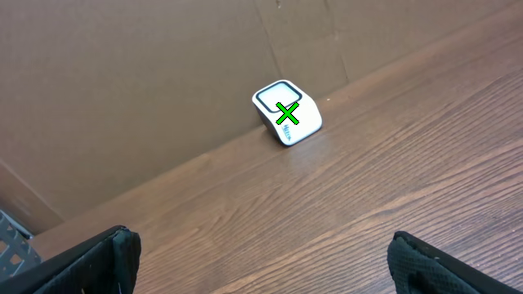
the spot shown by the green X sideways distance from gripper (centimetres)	4.4 right
